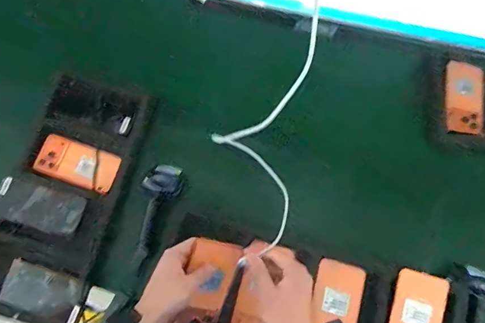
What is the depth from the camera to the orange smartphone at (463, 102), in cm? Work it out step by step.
Edge pixels: (463, 62), (463, 133)
Physical size parallel to the image plane ≈ 15.4 cm
Apparent size = 133 - 62 = 71 px
Focal length ≈ 390 px
Depth = focal length × physical size / apparent size = 390 × 15.4 / 71 = 84.6 cm
